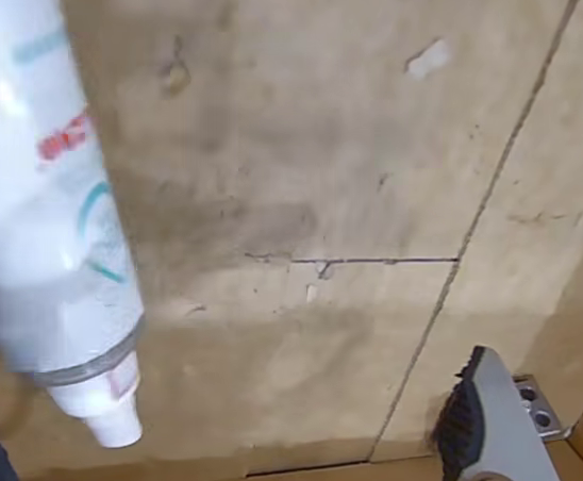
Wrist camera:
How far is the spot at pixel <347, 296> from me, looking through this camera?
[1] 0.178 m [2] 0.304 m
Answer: [1]
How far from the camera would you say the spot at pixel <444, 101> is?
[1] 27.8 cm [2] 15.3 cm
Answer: [2]
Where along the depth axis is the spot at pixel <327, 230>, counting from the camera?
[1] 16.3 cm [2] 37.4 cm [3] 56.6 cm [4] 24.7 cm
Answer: [1]
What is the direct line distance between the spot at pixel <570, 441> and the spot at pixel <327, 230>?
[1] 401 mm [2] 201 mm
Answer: [2]
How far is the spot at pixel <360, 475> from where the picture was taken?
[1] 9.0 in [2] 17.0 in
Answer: [1]
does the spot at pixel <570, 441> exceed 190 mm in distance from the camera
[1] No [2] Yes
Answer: [2]
